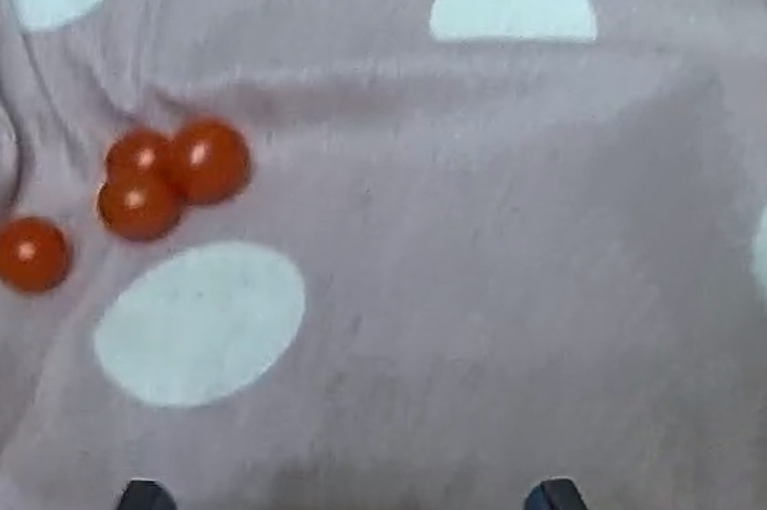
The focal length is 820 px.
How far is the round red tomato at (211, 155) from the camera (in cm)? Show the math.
Actual size ≈ 3.1 cm
Opposite edges: (210, 118), (214, 202)
Apparent size = √((214 - 210)² + (202 - 118)²) = 84 px
Distance = focal length × actual size / apparent size = 820 × 3.1 / 84 = 30.3 cm
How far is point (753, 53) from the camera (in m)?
0.304
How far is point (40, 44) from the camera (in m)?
0.305
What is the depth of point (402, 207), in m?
0.275
